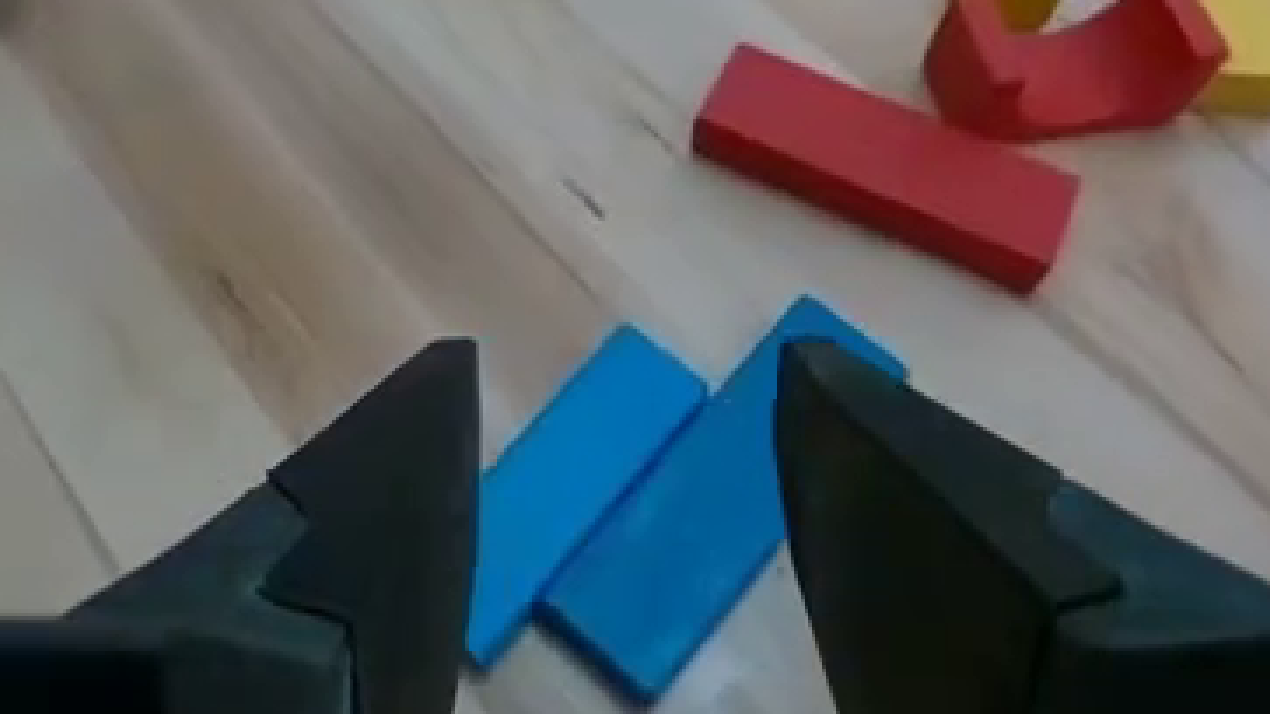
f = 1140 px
Quick one: depth of the red block? Answer: ~10.8 inches.
What is the longest measurement of the red block? Answer: ~3.5 inches.
Let's figure out how wide the red block is. Answer: ~1.2 inches.
